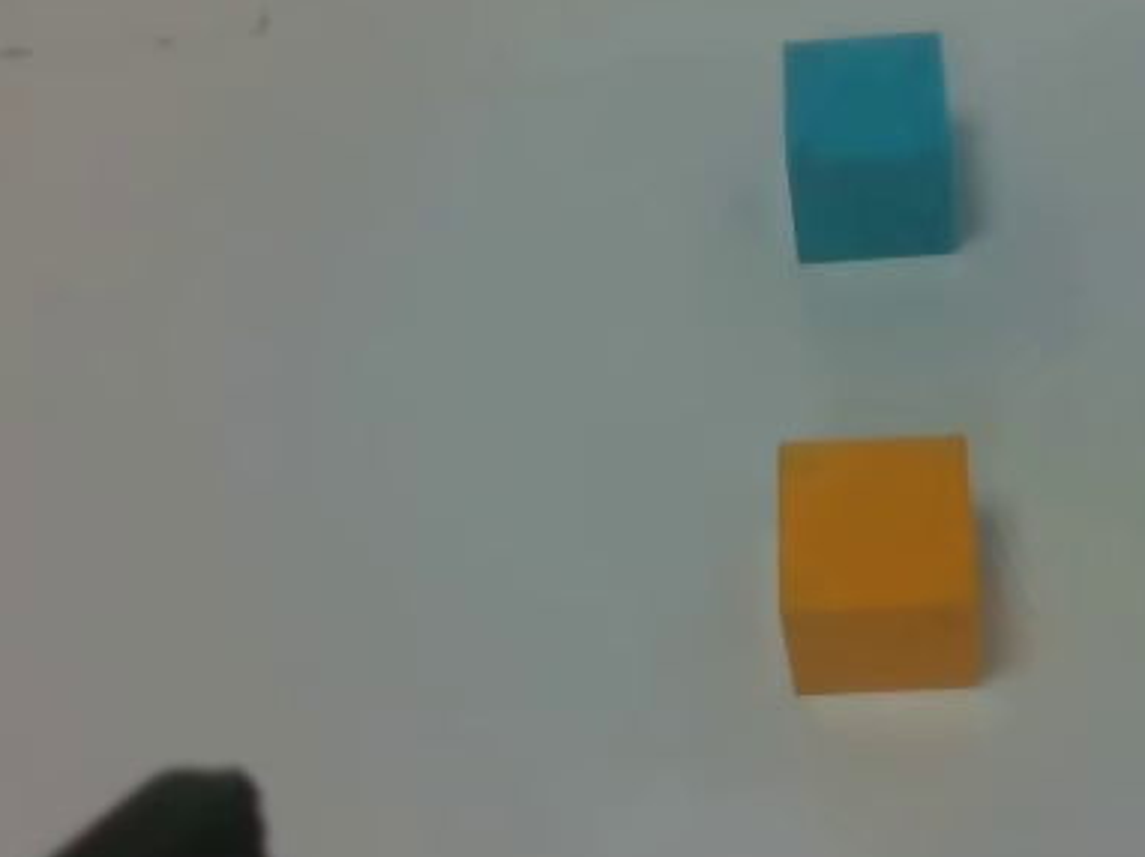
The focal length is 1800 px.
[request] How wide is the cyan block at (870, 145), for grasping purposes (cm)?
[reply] 4.1
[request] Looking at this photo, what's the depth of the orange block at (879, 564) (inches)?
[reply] 14.3
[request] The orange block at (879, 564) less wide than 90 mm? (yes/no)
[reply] Yes.
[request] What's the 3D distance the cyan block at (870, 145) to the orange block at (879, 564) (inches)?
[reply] 4.6
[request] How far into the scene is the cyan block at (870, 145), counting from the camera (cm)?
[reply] 43.2
